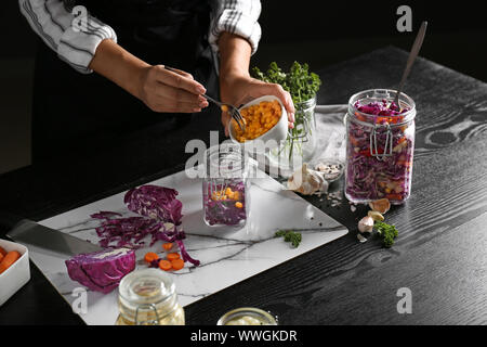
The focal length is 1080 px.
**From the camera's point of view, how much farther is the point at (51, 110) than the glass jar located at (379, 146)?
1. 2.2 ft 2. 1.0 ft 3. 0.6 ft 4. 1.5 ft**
4.

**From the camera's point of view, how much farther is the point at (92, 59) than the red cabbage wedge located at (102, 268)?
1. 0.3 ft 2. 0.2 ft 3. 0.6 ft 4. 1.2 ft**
4.

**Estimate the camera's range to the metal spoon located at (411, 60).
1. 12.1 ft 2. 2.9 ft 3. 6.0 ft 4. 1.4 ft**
3.

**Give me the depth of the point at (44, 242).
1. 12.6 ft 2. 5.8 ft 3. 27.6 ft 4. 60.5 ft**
2.

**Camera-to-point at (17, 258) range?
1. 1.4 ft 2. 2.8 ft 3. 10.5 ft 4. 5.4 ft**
4.

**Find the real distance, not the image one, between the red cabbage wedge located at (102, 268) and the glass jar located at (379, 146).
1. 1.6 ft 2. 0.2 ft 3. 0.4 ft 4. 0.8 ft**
1.

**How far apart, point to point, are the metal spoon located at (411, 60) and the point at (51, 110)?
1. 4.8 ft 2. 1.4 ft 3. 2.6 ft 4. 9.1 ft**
3.

